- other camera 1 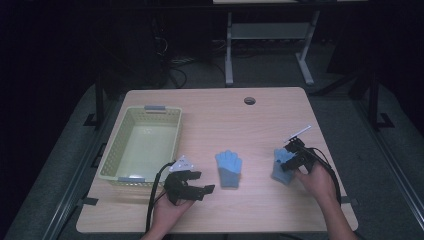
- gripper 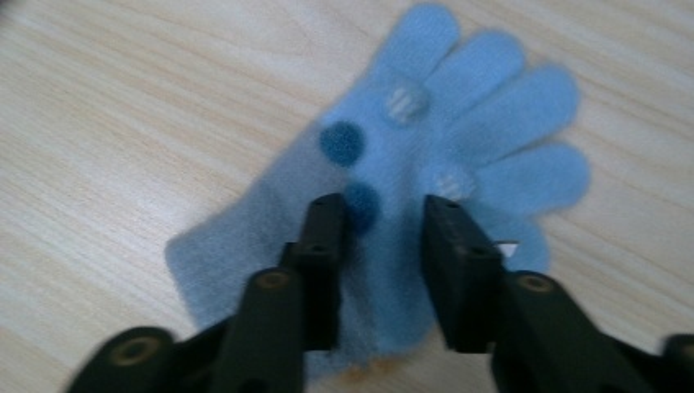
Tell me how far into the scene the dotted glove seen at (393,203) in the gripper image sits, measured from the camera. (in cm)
Approx. 9.4 cm.
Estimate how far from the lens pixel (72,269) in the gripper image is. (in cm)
Approx. 12.1 cm.
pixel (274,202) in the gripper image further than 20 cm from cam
No.
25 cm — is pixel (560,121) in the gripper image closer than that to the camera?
Yes.
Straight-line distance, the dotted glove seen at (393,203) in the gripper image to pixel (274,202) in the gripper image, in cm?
Approx. 3.2 cm.
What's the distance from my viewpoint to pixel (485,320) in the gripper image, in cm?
Approx. 7.0 cm.
